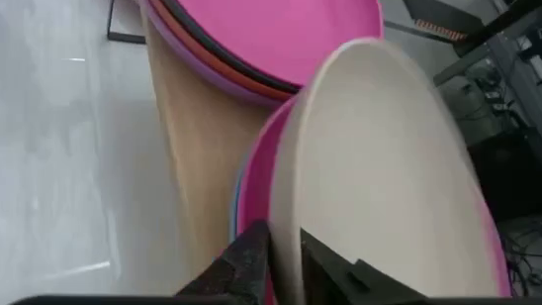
- the light pink plate at (281, 31) side relative to gripper (left/right): right
- Wrist image vertical direction from the tool axis for the light pink plate at (281, 31): up
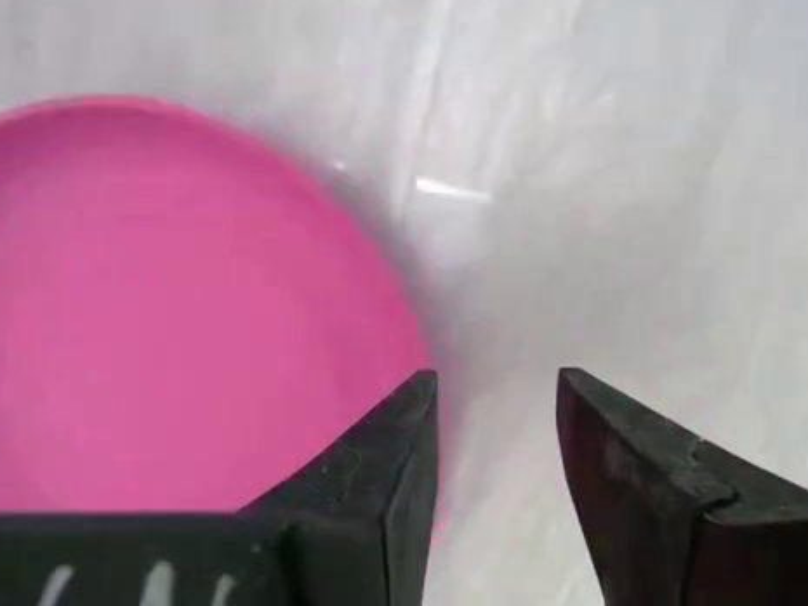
- the light pink plate at (153, 329) side relative to gripper (left/right): left
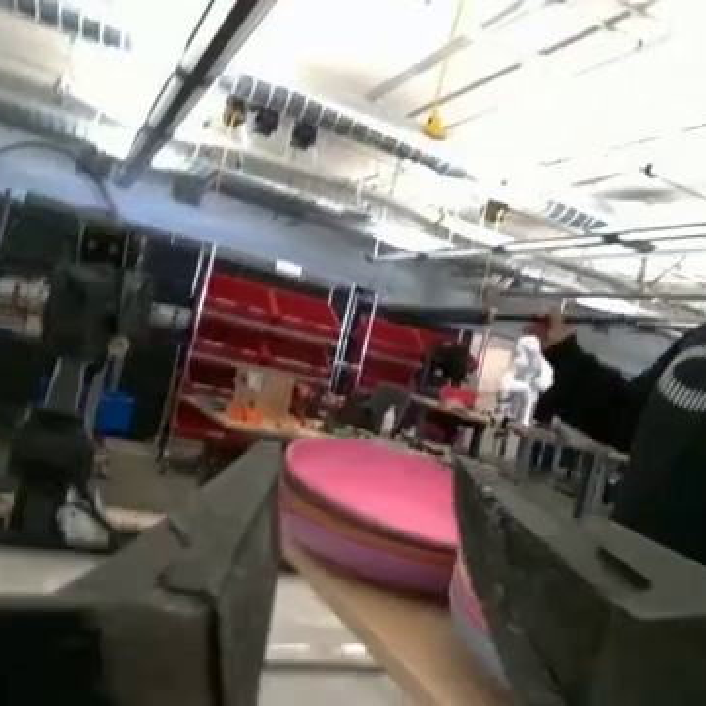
- the light pink plate at (379, 483) side relative to gripper (left/right): right
